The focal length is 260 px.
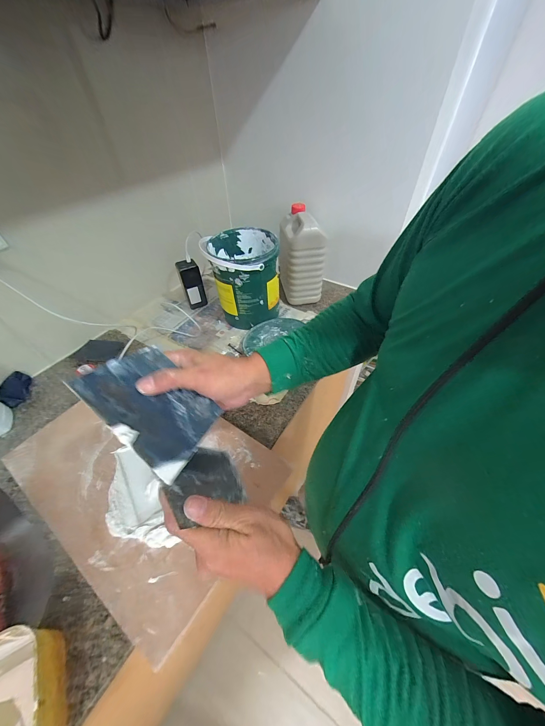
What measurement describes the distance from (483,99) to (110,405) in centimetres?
136.1

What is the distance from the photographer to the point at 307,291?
77.3 cm

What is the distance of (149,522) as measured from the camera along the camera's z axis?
40.8 cm

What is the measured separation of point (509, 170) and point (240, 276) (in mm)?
478

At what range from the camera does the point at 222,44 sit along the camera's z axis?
54.2cm

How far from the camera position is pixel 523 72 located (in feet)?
2.652

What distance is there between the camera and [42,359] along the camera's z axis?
0.639 meters

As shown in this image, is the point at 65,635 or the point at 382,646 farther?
the point at 65,635

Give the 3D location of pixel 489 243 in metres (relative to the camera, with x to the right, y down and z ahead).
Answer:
(0.145, -0.080, 0.173)

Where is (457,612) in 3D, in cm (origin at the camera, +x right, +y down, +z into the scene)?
(13.0, 17.5, 18.2)

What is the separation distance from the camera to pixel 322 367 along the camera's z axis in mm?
385

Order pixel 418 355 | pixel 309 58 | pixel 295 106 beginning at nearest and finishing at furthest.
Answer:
pixel 418 355 → pixel 309 58 → pixel 295 106

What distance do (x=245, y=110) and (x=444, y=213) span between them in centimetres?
96.6

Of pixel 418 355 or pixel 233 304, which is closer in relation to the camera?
pixel 418 355

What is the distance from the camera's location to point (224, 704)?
2.804 feet

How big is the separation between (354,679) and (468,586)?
0.138 metres

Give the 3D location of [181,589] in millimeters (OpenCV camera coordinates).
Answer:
(-127, 318, 365)

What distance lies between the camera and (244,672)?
0.898 metres

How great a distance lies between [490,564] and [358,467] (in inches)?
4.88

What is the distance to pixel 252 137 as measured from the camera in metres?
0.777

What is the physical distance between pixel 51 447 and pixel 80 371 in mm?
198

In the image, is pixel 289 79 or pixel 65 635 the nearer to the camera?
pixel 65 635

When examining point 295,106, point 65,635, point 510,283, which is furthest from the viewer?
point 295,106
